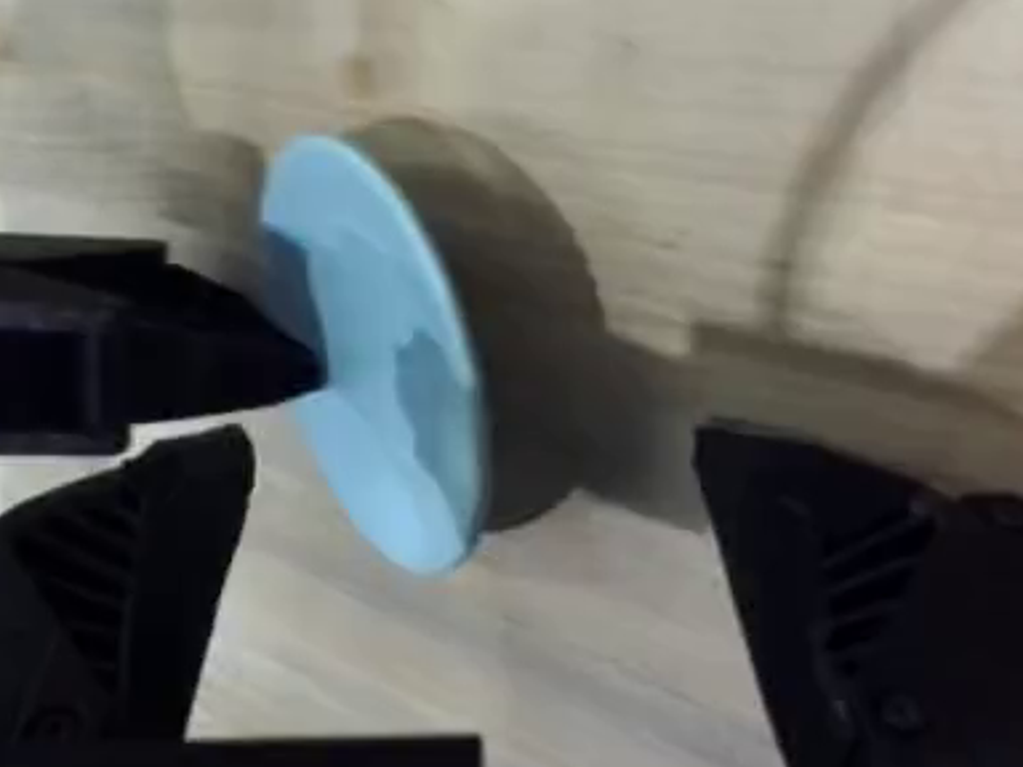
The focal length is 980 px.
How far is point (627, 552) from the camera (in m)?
0.24
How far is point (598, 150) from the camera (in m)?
0.22
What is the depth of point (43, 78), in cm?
33.7
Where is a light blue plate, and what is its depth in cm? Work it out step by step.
Pixel: (358, 283)
Endpoints: (320, 137), (434, 572)
Span in pixels = sqrt((434 - 320)^2 + (572 - 137)^2) = 450 px
Real span ≈ 11.2 cm
Depth = focal length * real span / span in pixels = 980 * 11.2 / 450 = 24.4 cm
